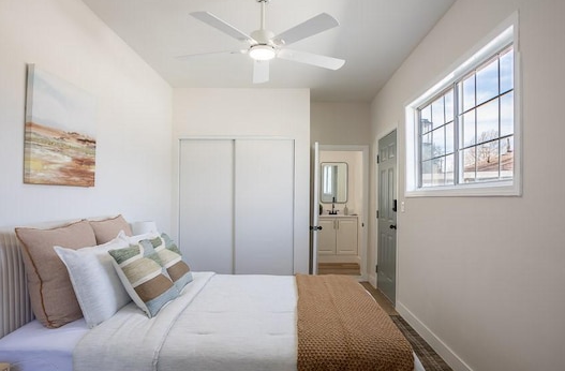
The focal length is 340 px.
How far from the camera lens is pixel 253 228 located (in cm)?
426

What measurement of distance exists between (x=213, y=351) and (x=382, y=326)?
834mm

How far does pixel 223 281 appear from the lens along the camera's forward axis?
8.21 feet

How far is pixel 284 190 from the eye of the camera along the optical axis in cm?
427

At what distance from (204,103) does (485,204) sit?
3.35 meters

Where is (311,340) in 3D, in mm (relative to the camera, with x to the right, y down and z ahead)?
(131, 707, 1550)

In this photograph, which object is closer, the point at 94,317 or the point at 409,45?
the point at 94,317

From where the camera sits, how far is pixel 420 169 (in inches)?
132

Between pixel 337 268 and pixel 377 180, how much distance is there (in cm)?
191

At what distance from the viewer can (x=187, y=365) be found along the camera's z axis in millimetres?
1452

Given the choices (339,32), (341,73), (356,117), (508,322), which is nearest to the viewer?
(508,322)

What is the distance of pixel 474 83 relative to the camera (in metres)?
2.35

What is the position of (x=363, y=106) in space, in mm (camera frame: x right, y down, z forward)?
(1184, -1149, 4971)

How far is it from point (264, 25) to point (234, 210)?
7.86ft

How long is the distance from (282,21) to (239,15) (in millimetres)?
333

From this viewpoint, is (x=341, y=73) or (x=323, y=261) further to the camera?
(x=323, y=261)

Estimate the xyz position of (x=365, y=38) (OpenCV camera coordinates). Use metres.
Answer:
(0.71, -1.27, 2.93)

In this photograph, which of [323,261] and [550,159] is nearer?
[550,159]

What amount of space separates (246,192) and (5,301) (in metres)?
2.85

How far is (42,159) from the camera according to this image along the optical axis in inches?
76.6

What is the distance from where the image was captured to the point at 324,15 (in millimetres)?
1872

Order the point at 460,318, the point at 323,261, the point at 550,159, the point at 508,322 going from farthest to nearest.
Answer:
the point at 323,261 → the point at 460,318 → the point at 508,322 → the point at 550,159

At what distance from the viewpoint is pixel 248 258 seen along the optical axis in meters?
4.24
